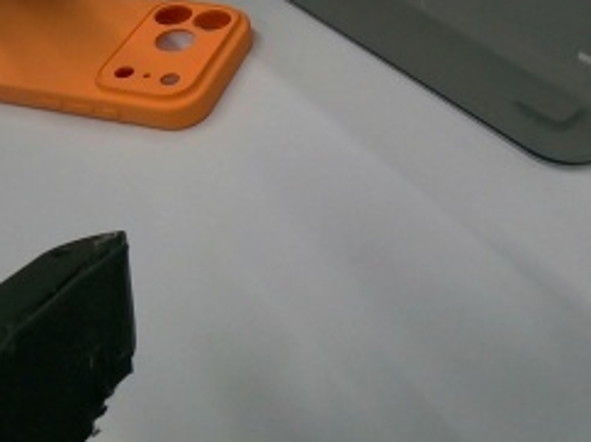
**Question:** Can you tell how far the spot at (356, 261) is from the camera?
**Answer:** About 0.168m

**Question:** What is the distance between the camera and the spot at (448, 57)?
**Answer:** About 0.205m

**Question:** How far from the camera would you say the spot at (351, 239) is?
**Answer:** About 0.174m

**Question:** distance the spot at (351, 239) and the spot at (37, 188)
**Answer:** About 0.118m

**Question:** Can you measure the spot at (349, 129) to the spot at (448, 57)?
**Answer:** About 0.050m

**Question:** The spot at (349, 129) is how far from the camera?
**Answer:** About 0.206m

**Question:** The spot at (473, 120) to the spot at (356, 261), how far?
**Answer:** About 0.081m

